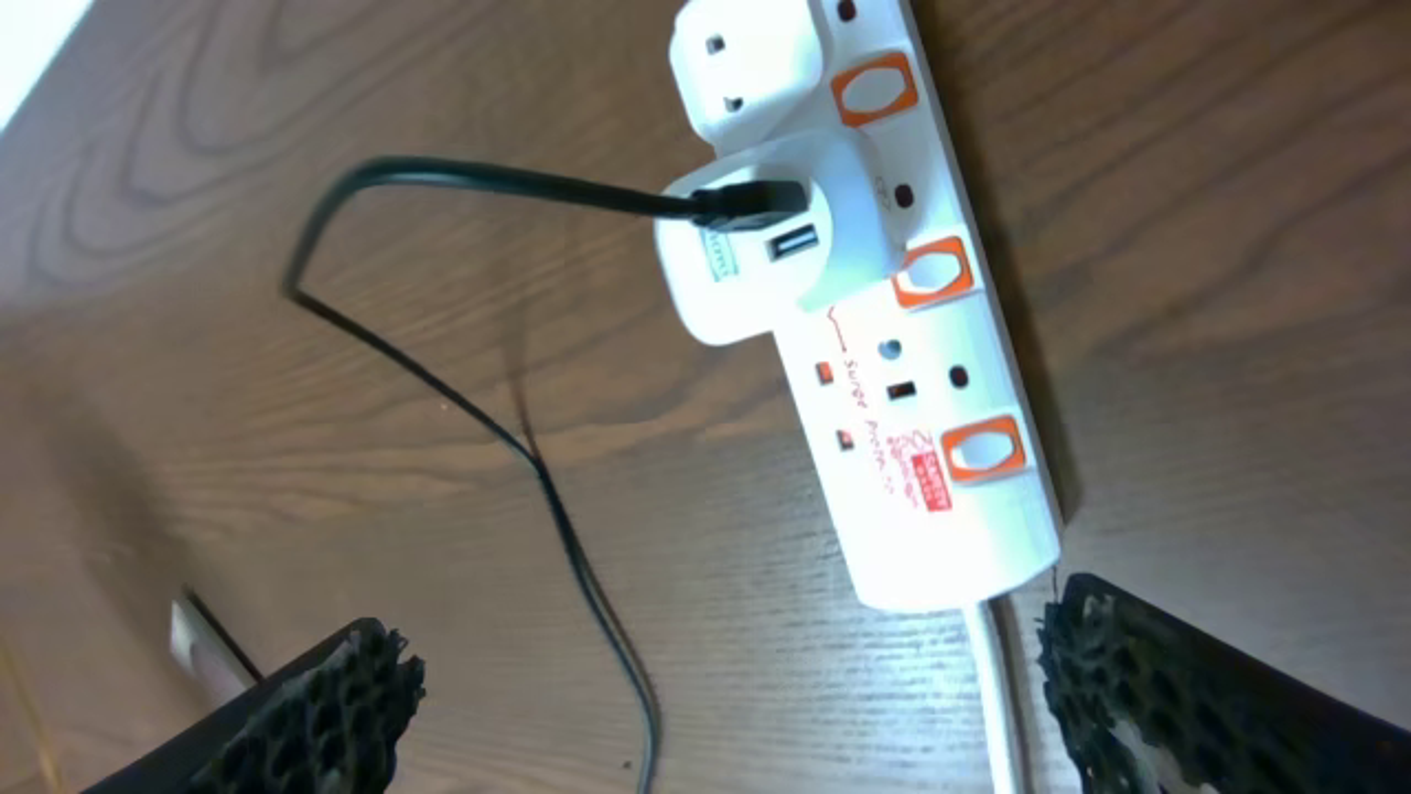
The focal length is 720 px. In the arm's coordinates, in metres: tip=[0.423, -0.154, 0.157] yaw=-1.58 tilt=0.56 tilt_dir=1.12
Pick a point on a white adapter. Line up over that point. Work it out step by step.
White adapter: pixel (805, 87)
Going straight down, the gripper lands at: (931, 429)
Offset right in the image ~ -0.040 m
Offset up in the image ~ 0.099 m
Image right, in the arm's axes = (cos(yaw), sin(yaw)) = (cos(-1.58), sin(-1.58)) = (-0.009, -1.000)
Image up, in the arm's axes = (-sin(yaw), cos(yaw)) = (1.000, -0.009)
Move = offset right * image right + offset up * image up = -0.040 * (-0.009, -1.000) + 0.099 * (1.000, -0.009) = (0.099, 0.039) m
New position = tip + move = (0.423, -0.154) + (0.099, 0.039) = (0.522, -0.115) m
Distance to move = sqrt(0.099**2 + 0.039**2) = 0.106 m
Lined up before the move (within 0.02 m)? 0.106 >= 0.02, so no
